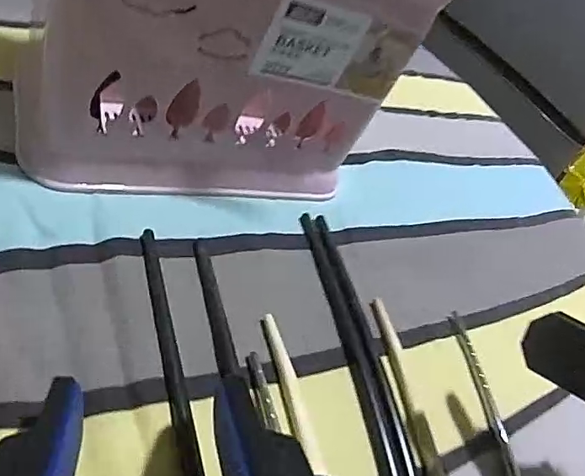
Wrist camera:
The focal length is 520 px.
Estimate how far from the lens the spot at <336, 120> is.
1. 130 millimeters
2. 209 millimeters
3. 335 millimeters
2
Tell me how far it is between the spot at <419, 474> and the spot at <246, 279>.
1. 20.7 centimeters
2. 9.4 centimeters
2
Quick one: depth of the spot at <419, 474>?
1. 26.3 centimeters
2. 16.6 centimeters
2
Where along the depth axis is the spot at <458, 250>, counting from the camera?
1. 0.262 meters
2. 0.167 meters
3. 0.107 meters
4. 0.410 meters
1
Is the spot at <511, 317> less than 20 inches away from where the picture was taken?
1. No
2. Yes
2
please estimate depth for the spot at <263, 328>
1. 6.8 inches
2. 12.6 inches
1
